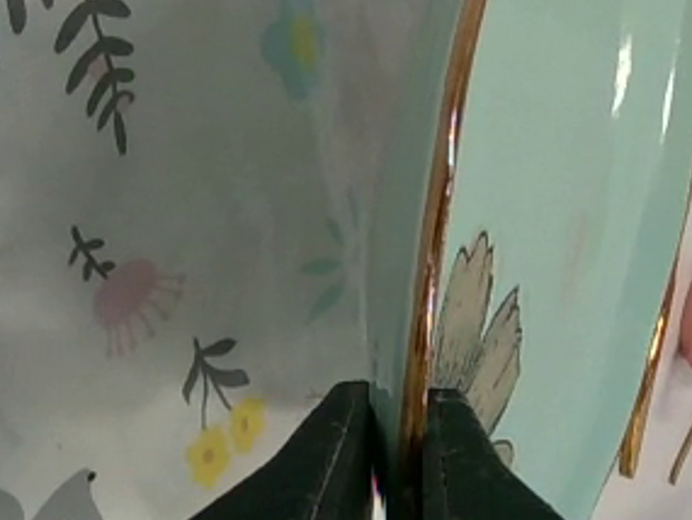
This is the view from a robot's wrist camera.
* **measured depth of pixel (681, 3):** 9 inches
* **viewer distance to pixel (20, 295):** 7 inches
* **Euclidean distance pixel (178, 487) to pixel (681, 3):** 7 inches
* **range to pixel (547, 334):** 8 inches
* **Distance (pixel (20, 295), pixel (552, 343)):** 5 inches
